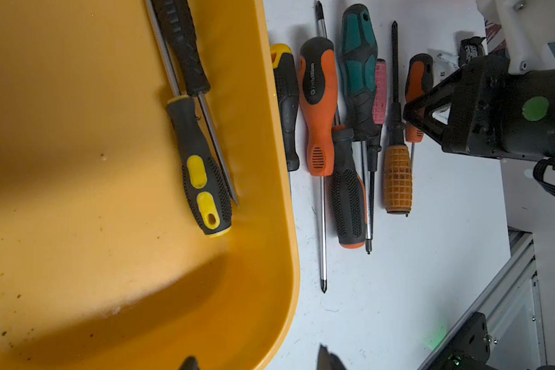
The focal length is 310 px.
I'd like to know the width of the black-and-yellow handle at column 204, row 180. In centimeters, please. 2.1 cm wide.
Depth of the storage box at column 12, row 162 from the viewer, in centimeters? 15.4 cm from the camera.
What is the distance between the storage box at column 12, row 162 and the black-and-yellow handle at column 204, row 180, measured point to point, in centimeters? Somewhere around 9.6 cm.
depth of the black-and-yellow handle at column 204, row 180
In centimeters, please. 18.7 cm from the camera.
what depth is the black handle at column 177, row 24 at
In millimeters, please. 180 mm or so.
